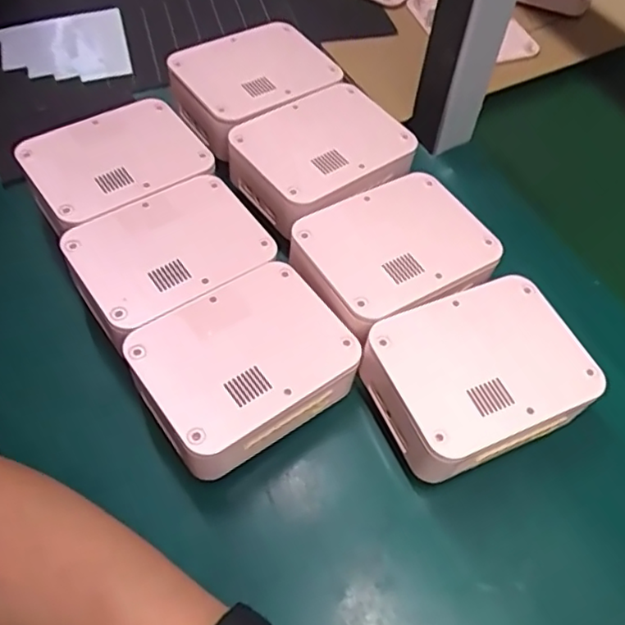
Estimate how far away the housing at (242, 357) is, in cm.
40.2
